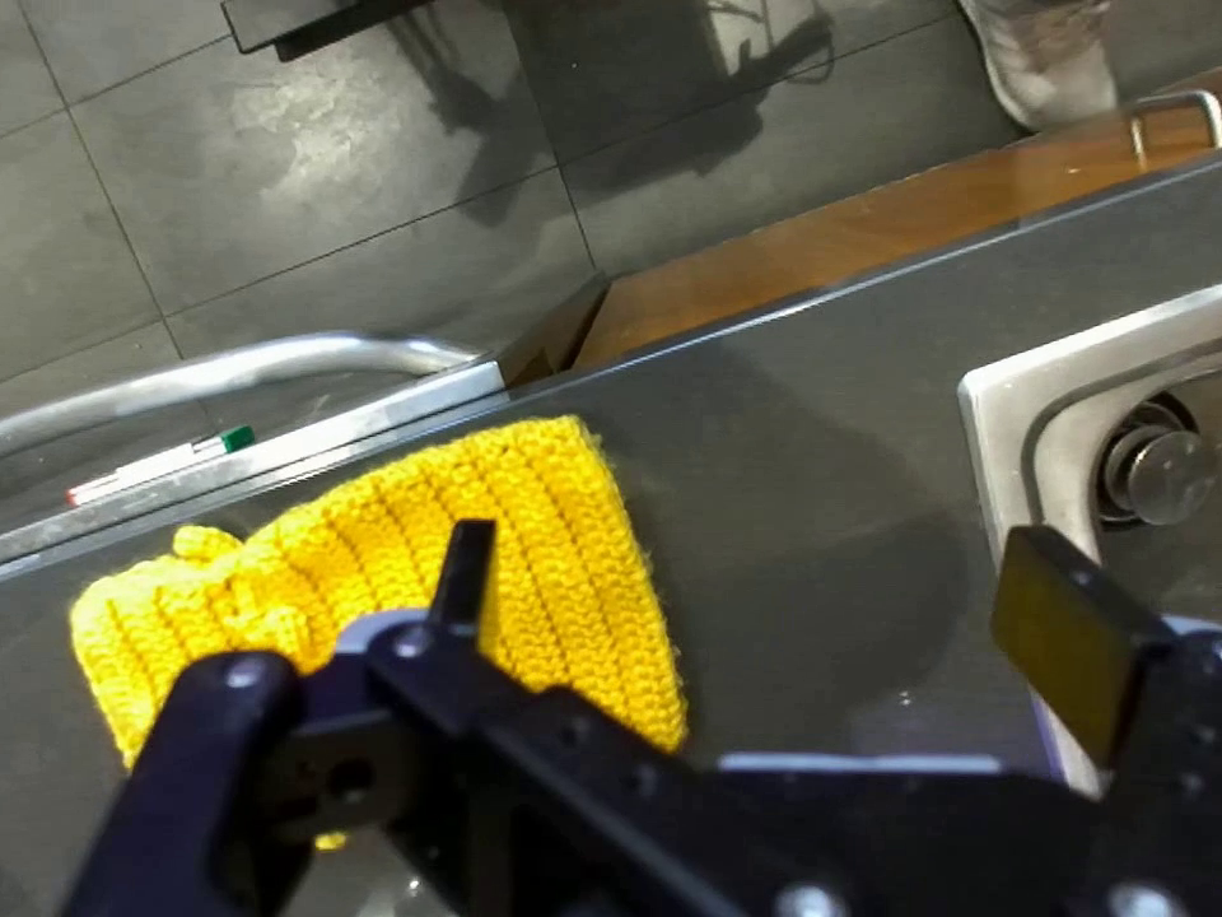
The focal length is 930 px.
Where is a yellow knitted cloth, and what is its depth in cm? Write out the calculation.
Position in the image: (340, 562)
Endpoints: (78, 600), (649, 582)
Size in the image = sqrt((649 - 78)^2 + (600 - 582)^2) = 571 px
Actual size ≈ 27.4 cm
Distance = focal length * actual size / size in the image = 930 * 27.4 / 571 = 44.6 cm
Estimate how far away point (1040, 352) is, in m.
0.39
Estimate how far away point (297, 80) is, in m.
1.22
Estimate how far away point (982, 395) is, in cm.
39.9
